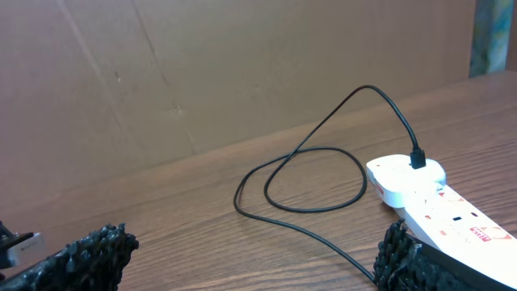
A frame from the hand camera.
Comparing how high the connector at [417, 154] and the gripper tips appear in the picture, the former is higher.
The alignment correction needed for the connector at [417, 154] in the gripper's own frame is 18.0 cm right and 6.1 cm down.
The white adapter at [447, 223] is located 25.0 cm from the end effector's fingertips.
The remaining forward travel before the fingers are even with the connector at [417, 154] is 19.1 cm.
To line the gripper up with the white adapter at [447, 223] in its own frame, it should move 18.7 cm right and 10.5 cm down.
